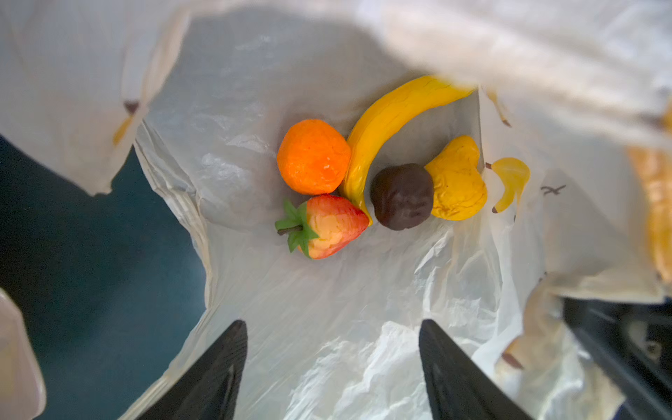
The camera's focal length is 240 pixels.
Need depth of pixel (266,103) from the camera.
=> 18.7cm
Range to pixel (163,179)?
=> 17.7cm
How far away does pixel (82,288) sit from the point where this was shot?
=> 17.9cm
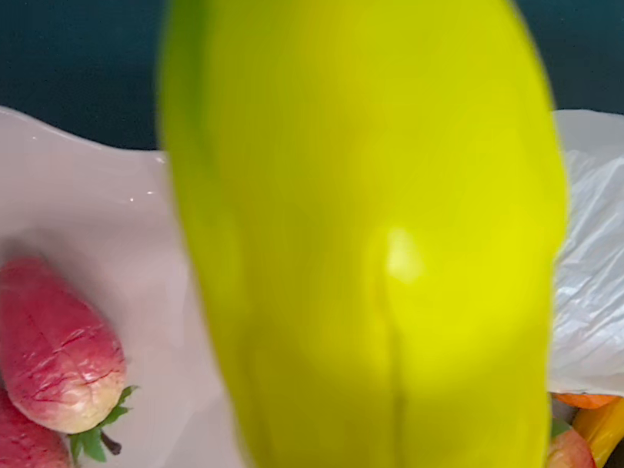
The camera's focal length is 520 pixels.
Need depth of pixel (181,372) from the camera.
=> 27.5cm
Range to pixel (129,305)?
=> 26.8cm
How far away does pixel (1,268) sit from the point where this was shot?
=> 24.2cm
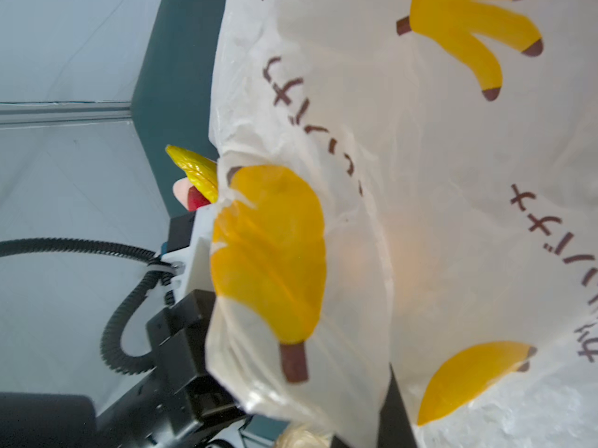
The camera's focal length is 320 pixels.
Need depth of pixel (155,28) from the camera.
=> 61.6cm
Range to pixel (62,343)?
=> 72.1cm
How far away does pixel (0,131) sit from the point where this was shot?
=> 73.4cm
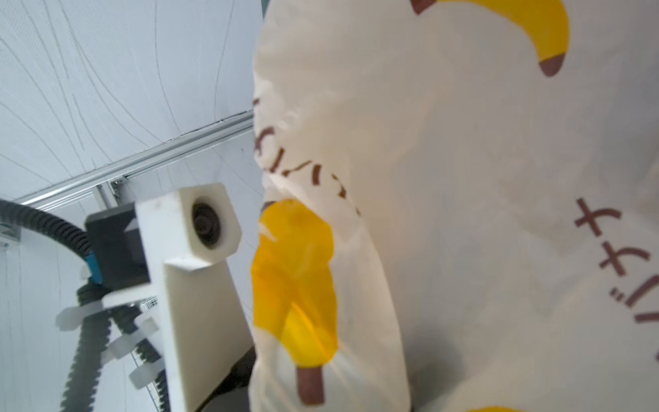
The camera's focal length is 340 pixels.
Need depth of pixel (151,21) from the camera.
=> 58.0cm
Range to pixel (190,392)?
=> 13.7cm
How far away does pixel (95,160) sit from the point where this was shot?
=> 77.9cm
